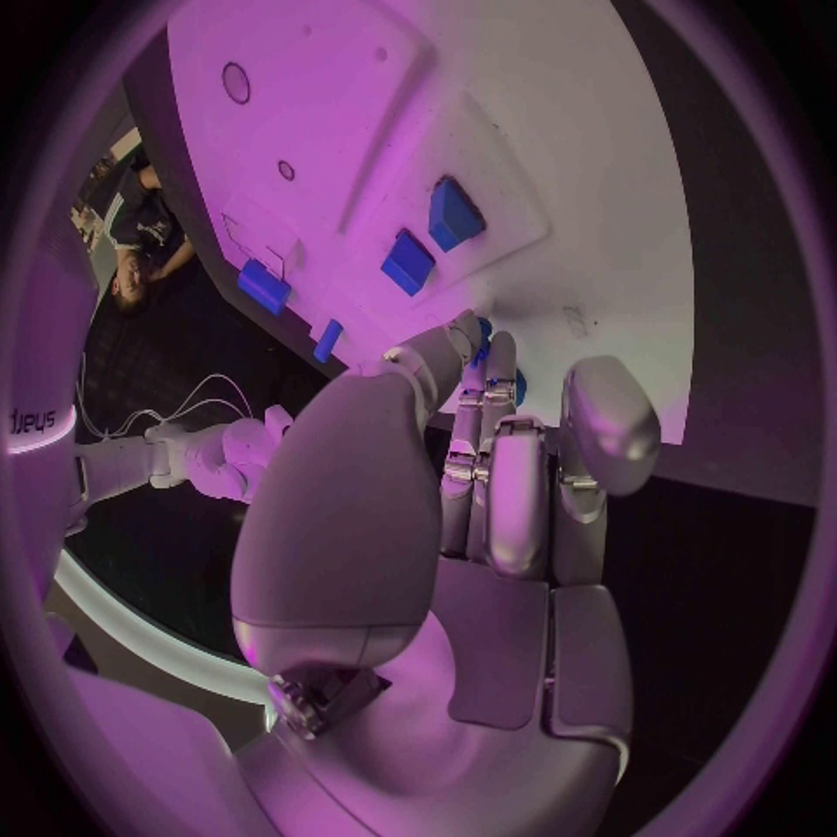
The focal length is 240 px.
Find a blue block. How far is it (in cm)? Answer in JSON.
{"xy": [408, 262], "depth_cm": 10.1}
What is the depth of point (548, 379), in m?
0.152
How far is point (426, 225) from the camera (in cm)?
9.3
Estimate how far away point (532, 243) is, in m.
0.083
